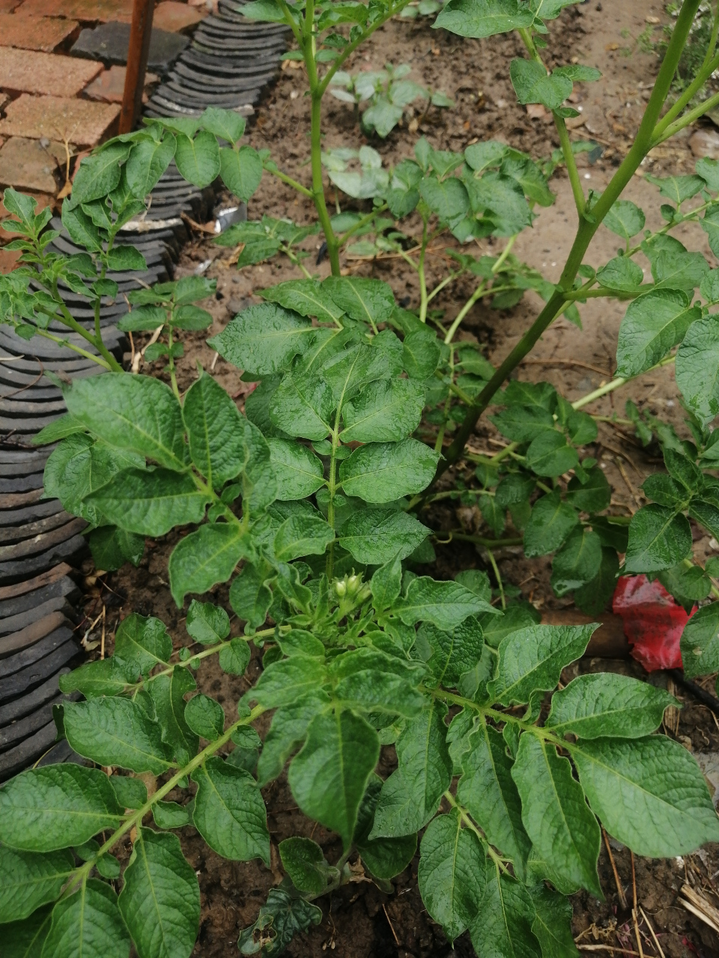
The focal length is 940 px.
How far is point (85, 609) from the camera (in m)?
0.68
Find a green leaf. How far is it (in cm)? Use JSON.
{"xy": [556, 815], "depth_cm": 38.7}
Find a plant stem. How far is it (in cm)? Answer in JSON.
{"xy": [158, 797], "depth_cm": 42.1}
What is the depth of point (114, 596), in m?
0.69
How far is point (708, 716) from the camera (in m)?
0.66
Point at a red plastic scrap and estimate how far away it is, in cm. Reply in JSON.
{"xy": [650, 621], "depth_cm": 66.8}
